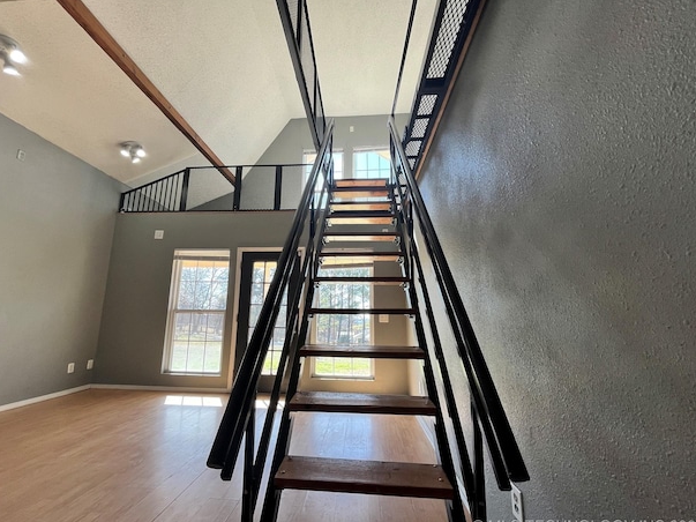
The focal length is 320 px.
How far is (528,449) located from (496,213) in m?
0.94

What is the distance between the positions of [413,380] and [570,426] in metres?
3.31

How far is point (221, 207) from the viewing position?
21.2 ft

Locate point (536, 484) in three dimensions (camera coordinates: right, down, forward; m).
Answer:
(0.66, 0.79, 1.12)

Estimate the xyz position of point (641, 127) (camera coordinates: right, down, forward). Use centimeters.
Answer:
(63, -28, 70)

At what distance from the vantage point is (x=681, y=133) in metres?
0.61

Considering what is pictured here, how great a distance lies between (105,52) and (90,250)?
2763mm

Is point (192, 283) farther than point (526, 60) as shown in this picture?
Yes

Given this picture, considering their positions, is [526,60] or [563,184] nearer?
[563,184]

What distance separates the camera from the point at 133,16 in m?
3.11

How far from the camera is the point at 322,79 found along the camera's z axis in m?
5.79

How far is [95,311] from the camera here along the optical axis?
4571 mm

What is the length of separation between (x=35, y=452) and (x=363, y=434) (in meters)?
2.65

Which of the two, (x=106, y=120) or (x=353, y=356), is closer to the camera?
(x=353, y=356)

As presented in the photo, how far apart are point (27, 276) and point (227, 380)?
8.89 ft

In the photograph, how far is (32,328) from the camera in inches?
146

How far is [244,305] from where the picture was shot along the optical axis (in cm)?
474

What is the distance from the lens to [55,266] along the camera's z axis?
13.2ft

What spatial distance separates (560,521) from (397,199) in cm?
302

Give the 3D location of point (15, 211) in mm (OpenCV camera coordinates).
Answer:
(-3790, -558, 3501)

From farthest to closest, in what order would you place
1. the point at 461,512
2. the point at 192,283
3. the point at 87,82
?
the point at 192,283 → the point at 87,82 → the point at 461,512

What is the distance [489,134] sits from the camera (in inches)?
57.7

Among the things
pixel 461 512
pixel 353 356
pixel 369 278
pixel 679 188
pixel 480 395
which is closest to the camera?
pixel 679 188
